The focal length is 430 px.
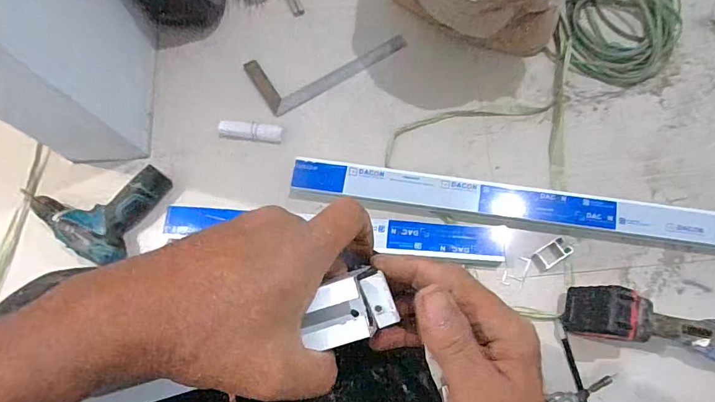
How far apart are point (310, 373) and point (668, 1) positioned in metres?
0.958

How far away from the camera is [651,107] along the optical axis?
2.537 ft

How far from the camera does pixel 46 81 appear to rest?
2.235ft

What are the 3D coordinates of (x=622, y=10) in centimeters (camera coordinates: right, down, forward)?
(51.8, -37.1, 80.8)

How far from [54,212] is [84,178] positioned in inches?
3.75

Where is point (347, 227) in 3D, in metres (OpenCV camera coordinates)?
(-0.004, 0.016, 0.254)

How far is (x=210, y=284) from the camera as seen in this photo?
0.211 m

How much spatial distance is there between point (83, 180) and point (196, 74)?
0.284m

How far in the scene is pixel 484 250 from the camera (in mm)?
720

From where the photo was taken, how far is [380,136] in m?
0.818

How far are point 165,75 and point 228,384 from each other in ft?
2.747

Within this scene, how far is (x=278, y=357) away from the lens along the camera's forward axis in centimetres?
21.3

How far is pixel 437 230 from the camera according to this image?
2.363ft

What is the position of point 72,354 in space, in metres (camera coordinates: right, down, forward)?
(-0.115, 0.064, 0.190)

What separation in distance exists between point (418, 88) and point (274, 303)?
70.9cm

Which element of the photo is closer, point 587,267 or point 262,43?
point 587,267

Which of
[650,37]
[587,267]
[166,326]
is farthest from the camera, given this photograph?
[650,37]

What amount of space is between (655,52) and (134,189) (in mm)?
982

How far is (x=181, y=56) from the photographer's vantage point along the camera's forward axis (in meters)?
0.920

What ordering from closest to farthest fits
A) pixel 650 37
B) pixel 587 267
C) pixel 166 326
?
pixel 166 326 → pixel 587 267 → pixel 650 37

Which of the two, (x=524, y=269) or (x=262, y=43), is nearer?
(x=524, y=269)

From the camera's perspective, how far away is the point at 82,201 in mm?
877
